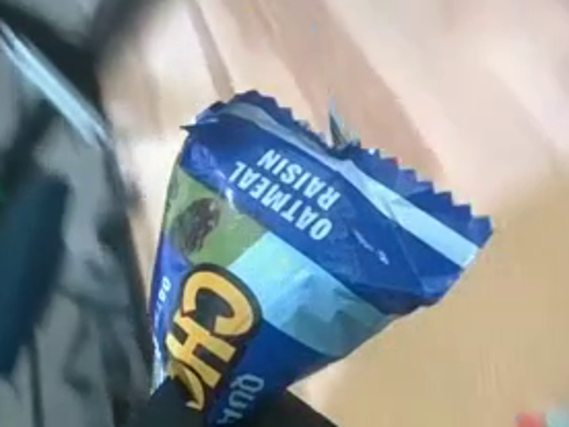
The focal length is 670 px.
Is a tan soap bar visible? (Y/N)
N
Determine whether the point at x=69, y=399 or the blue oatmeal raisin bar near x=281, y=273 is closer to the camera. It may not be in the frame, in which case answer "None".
blue oatmeal raisin bar near x=281, y=273
